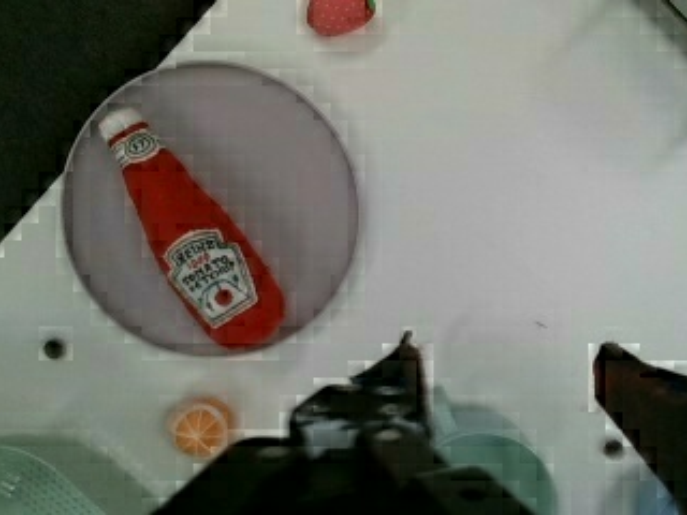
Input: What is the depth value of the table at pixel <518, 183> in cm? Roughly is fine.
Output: 59 cm
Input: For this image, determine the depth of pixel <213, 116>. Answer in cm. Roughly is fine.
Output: 58 cm
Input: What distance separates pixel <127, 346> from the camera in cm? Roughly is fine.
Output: 60 cm
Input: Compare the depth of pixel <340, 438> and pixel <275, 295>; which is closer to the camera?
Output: pixel <340, 438>
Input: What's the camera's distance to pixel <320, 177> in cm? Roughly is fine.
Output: 58 cm
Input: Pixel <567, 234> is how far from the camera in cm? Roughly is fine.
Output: 59 cm
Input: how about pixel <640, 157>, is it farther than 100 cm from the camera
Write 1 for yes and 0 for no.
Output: 0
